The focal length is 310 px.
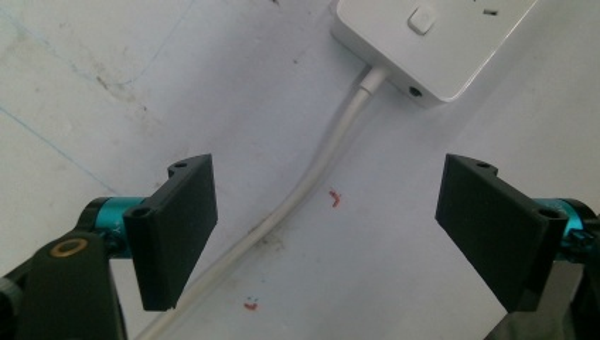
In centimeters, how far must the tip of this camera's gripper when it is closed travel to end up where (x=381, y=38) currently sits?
10.3

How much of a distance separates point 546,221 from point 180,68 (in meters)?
0.205

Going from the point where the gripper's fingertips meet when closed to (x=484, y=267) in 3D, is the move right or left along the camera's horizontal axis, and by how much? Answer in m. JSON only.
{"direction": "right", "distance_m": 0.043}

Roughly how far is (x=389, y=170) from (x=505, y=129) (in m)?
0.080

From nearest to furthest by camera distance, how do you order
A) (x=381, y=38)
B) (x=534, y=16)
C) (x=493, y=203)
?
(x=493, y=203), (x=381, y=38), (x=534, y=16)

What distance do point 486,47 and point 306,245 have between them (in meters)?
0.160

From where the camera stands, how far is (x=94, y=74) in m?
0.203

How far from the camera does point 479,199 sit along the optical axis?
89mm

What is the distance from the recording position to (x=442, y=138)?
201 millimetres

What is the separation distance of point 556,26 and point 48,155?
34.5 cm

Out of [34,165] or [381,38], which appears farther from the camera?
[34,165]

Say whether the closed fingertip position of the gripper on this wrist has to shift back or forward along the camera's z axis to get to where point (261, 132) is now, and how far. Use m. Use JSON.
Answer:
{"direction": "forward", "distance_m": 0.090}

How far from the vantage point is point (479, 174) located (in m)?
0.089

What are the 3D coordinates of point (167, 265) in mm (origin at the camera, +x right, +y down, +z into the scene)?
(-32, 23, 75)

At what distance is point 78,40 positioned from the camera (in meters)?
0.201

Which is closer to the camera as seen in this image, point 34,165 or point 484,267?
point 484,267

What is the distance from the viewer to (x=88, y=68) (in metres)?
0.203

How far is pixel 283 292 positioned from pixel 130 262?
0.109m

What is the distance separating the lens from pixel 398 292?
0.211 m

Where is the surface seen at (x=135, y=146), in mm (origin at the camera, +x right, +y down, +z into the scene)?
(-112, -16, 207)

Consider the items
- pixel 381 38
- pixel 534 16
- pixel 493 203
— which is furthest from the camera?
pixel 534 16

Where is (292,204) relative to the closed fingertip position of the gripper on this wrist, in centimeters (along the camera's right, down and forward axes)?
(-1.5, 1.6, 9.2)

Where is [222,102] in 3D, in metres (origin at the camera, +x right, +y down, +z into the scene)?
(-0.051, -0.044, 0.203)

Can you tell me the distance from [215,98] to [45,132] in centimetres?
11.9

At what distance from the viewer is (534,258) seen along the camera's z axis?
69mm

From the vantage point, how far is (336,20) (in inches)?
6.87

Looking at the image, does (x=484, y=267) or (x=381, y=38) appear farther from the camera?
(x=381, y=38)
